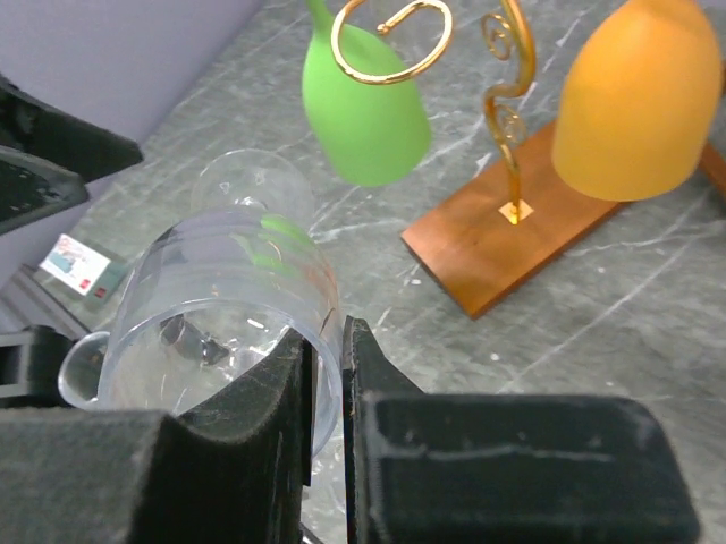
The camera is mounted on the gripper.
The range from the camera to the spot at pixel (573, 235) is 18.5 inches.
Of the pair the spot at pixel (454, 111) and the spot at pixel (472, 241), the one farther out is the spot at pixel (454, 111).
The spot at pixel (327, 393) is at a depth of 5.4 inches.
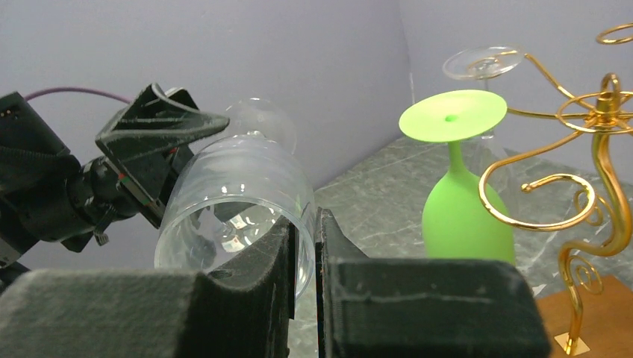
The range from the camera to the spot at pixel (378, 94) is 33.8 inches.
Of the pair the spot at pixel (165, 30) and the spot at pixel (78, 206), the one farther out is the spot at pixel (165, 30).
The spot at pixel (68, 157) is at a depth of 10.5 inches.
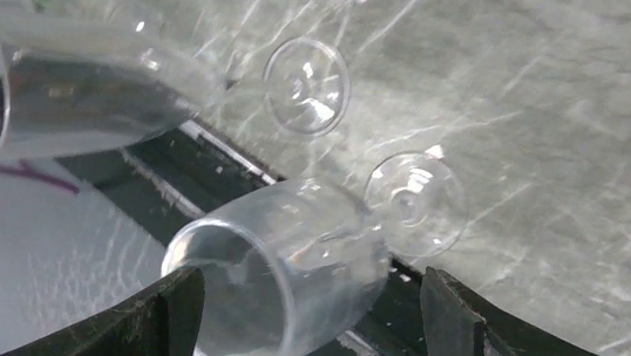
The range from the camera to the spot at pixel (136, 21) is 17.0 inches.
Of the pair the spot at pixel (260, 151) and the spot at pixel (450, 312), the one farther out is the spot at pixel (260, 151).
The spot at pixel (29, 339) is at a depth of 24.1 inches.
